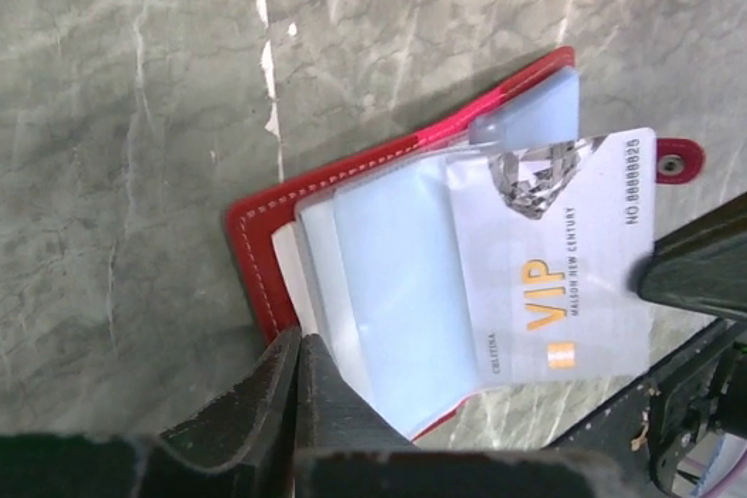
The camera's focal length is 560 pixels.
For alignment with the white VIP card at [553, 247], would you move the gripper left or right?
Answer:
right
the depth at the white VIP card at [553, 247], in centimeters? Digits only.
Answer:
16.2
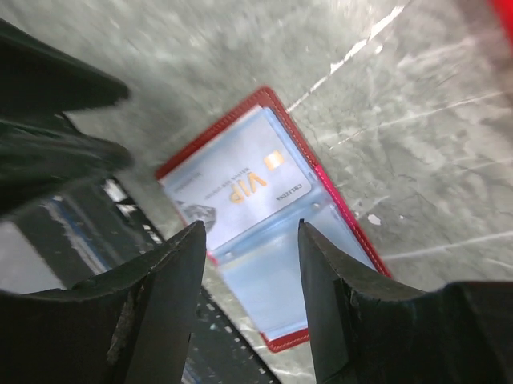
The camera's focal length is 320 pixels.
the depth at the white VIP credit card at [243, 178], in centimeters? Digits only.
Answer:
20.1
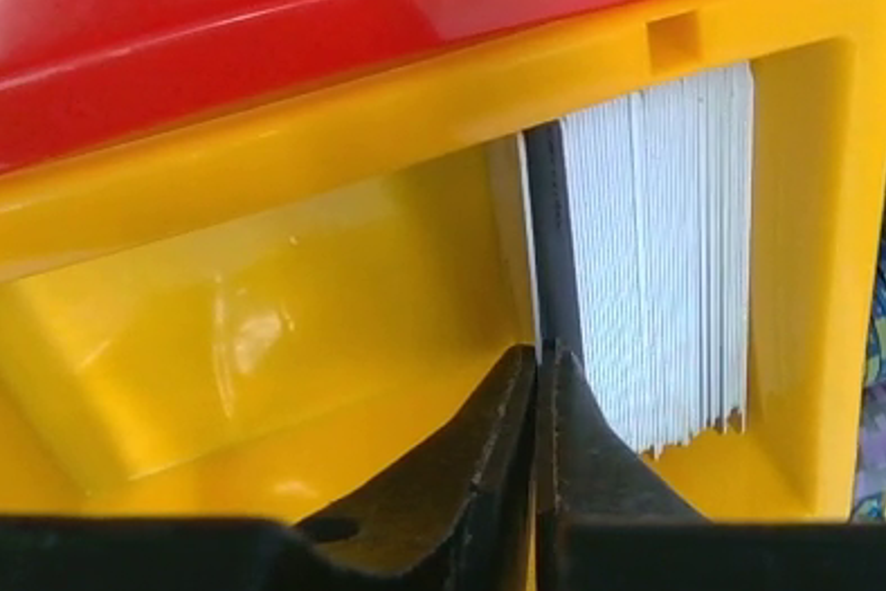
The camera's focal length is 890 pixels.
the depth at the yellow bin at [221, 315], in centimeters? Digits only.
Answer:
19.1
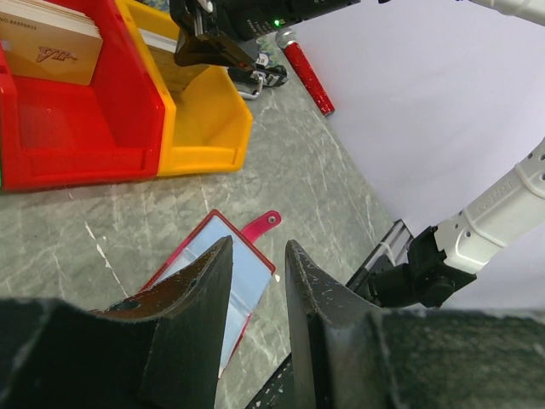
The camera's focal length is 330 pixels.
the depth at the yellow bin at [207, 129], in centimeters? Digits only.
Answer:
42.4
